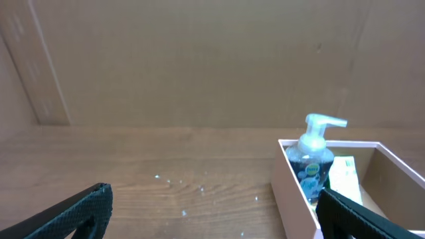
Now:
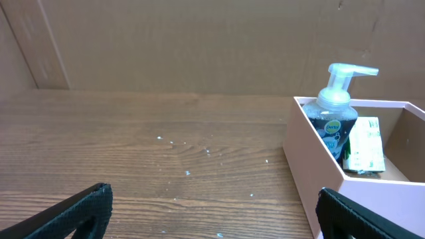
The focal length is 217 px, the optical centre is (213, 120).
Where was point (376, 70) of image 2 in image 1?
[345, 122]
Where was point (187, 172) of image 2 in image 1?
[183, 213]
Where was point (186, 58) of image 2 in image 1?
[181, 96]
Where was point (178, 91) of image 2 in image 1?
[174, 126]
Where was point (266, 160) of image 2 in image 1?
[256, 198]
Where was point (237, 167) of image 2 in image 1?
[229, 206]
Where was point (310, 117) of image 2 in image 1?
[291, 161]
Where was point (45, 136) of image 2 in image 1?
[48, 177]
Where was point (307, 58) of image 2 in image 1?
[292, 94]
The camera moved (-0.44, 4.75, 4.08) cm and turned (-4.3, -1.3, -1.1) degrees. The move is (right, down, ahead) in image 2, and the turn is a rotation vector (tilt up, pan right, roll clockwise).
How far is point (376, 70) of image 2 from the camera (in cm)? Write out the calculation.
Same point in image 1: (345, 122)
Lens distortion: small
Without the rotation = (345, 122) rotated by (4.3, 1.3, 1.1) degrees = (352, 108)
Parallax in y = 108 - 70 = 38 px
Pixels from centre = 108 - 120 = -12 px
Depth = (focal length * move down - pixels from centre * move ahead) / parallax = (217 * 4.75 - (-12) * 4.08) / 38 = (1030.75 - (-48.96)) / 38 = 1079.71 / 38 = 28.4 cm
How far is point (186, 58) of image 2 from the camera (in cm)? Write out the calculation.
Same point in image 1: (181, 96)
Lens distortion: small
Without the rotation = (181, 96) rotated by (4.3, 1.3, 1.1) degrees = (186, 79)
Parallax in y = 79 - 58 = 21 px
Pixels from centre = 79 - 120 = -41 px
Depth = (focal length * move down - pixels from centre * move ahead) / parallax = (217 * 4.75 - (-41) * 4.08) / 21 = (1030.75 - (-167.28)) / 21 = 1198.03 / 21 = 57.0 cm
